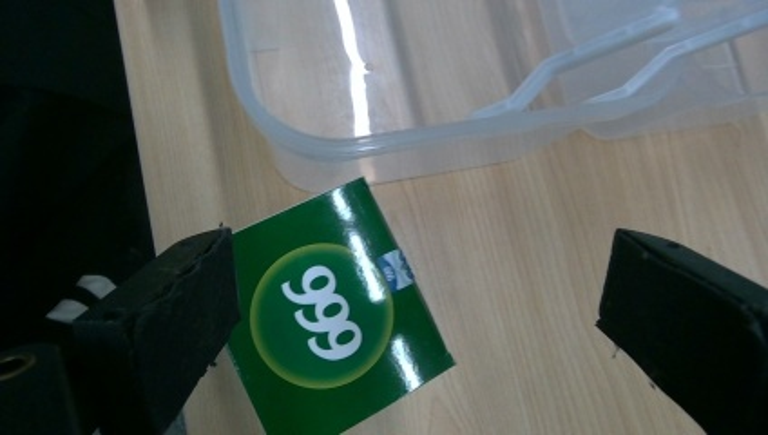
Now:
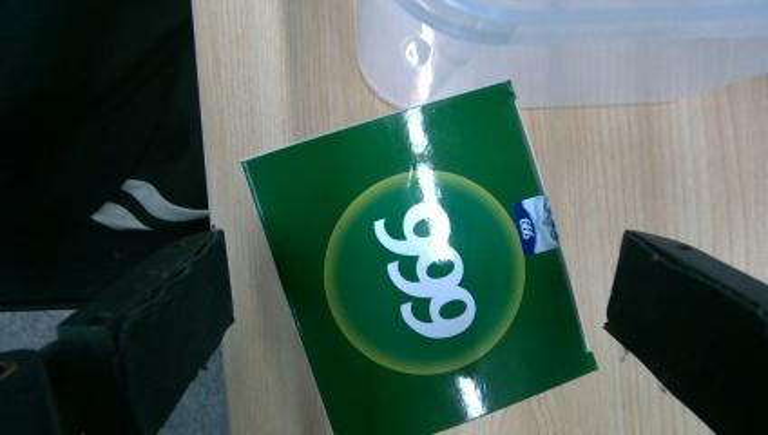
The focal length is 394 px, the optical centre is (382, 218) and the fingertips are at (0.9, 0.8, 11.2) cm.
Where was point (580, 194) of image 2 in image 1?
[460, 237]
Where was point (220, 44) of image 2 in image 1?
[160, 160]
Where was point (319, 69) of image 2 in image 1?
[243, 170]
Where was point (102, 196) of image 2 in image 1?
[57, 294]
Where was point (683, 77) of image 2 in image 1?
[521, 143]
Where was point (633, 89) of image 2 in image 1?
[485, 155]
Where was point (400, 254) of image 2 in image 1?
[302, 304]
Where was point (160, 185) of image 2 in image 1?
[113, 276]
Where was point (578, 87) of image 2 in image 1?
[444, 160]
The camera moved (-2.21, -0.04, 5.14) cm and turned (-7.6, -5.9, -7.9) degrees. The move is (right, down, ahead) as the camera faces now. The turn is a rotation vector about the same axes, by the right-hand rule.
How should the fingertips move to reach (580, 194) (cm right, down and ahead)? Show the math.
In image 1: (460, 237)
Lens distortion: small
With the camera's turn undone = (460, 237) rotated by (7.6, 5.9, 7.9) degrees = (503, 198)
Parallax in x = 503 − 580 = -77 px
Pixels from centre = 503 − 382 = 121 px
Depth = (focal length × move right − pixels from centre × move ahead) / parallax = (394 × (-2.21) − 121 × 5.14) / (-77) = (-870.74 − 621.94) / (-77) = -1492.68 / (-77) = 19.4 cm
Right of the camera = (x − centre x) × depth / focal length = (580 − 382) × 19.4 / 394 = 9.7 cm
Down from the camera = (y − centre y) × depth / focal length = (194 − 218) × 19.4 / 394 = -1.2 cm
Offset = (right, down, depth) − fingertips = (9.7, -1.2, 19.4) − (0.9, 0.8, 11.2) = (8.8, -2.0, 8.2) cm
Would closing now pinch that exact spot? no
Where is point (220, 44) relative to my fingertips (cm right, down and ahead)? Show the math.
In image 1: (160, 160)
Lens distortion: small
With the camera's turn undone = (160, 160) rotated by (7.6, 5.9, 7.9) degrees = (218, 83)
Parallax in y = 83 − 44 = 39 px
Pixels from centre = 83 − 218 = -135 px
Depth = (focal length × move down − pixels from centre × move ahead) / parallax = (394 × (-0.04) − (-135) × 5.14) / 39 = (-15.76 − (-693.9)) / 39 = 678.14 / 39 = 17.4 cm
Right of the camera = (x − centre x) × depth / focal length = (220 − 382) × 17.4 / 394 = -7.2 cm
Down from the camera = (y − centre y) × depth / focal length = (44 − 218) × 17.4 / 394 = -7.7 cm
Offset = (right, down, depth) − fingertips = (-7.2, -7.7, 17.4) − (0.9, 0.8, 11.2) = (-8.1, -8.5, 6.2) cm
Would closing now pinch that exact spot? no
